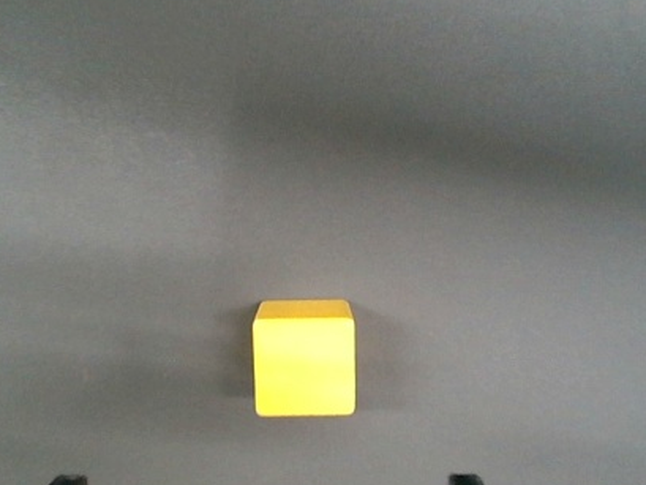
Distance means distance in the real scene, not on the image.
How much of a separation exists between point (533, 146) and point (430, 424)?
0.168 m

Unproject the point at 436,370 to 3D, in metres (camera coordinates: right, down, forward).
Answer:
(0.065, 0.074, 0.352)

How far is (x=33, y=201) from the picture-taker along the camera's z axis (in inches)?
13.30

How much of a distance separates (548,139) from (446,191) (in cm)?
6.3

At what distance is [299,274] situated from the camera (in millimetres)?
346

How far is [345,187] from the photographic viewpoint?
34.3 centimetres

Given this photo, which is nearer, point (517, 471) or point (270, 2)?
point (270, 2)

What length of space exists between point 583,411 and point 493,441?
0.181 feet

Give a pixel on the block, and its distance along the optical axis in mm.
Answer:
[307, 359], 297 mm

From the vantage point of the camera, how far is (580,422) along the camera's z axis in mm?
358

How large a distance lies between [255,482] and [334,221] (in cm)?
16.1

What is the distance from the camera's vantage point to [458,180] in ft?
1.131

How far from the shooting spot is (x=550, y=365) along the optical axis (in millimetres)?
354

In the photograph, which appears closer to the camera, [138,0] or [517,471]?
[138,0]

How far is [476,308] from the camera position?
350 millimetres

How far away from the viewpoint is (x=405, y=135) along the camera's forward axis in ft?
1.122

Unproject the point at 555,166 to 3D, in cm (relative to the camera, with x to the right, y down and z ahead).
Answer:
(12.8, -4.1, 34.6)
